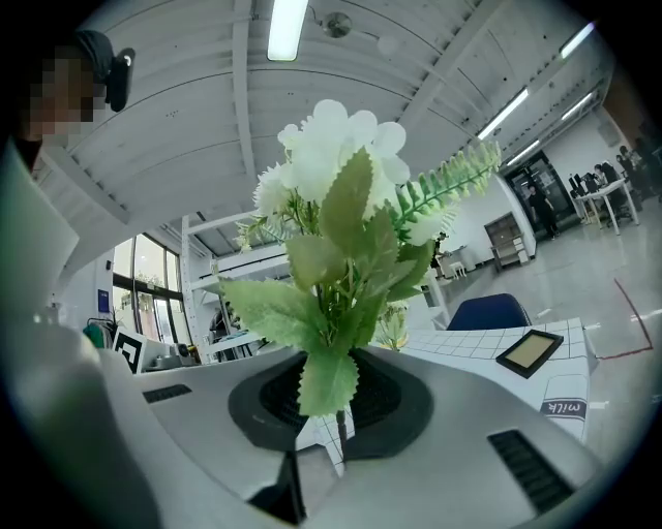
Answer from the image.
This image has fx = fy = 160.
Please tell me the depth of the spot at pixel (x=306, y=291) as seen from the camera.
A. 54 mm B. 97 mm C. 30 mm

B. 97 mm

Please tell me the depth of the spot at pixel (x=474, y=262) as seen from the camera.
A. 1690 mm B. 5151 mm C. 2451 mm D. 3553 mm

D. 3553 mm

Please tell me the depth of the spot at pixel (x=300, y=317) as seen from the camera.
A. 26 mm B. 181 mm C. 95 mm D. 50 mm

C. 95 mm

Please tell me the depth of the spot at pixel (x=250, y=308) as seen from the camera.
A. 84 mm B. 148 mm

A. 84 mm

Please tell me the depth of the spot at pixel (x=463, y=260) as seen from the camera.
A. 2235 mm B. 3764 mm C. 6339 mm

B. 3764 mm

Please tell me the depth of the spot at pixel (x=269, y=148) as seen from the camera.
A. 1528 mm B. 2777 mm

A. 1528 mm

